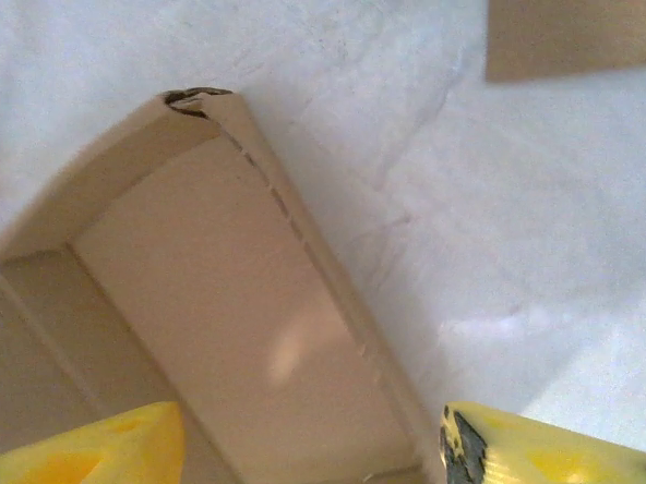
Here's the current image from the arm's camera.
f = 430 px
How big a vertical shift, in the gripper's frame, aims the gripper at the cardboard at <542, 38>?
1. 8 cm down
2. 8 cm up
2.
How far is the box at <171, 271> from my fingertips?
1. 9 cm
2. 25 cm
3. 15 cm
3.
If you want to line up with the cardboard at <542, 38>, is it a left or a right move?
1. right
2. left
1.
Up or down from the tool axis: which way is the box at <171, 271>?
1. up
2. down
2.
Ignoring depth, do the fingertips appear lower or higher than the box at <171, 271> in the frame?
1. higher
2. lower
2.
